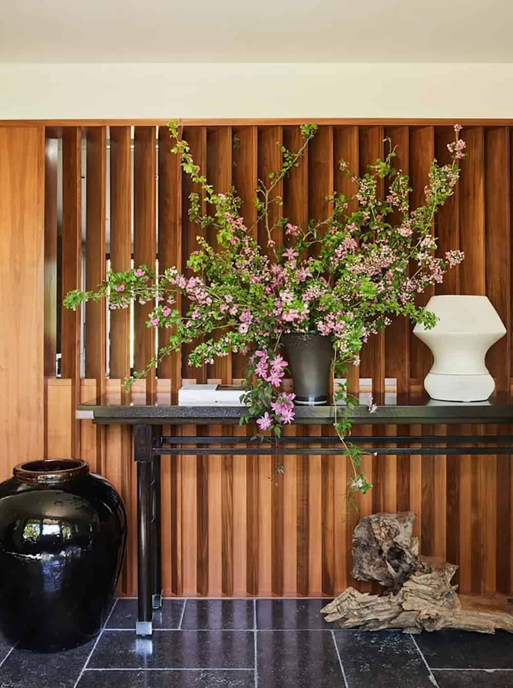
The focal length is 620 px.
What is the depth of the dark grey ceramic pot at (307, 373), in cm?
269.9
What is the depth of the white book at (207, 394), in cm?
271.9
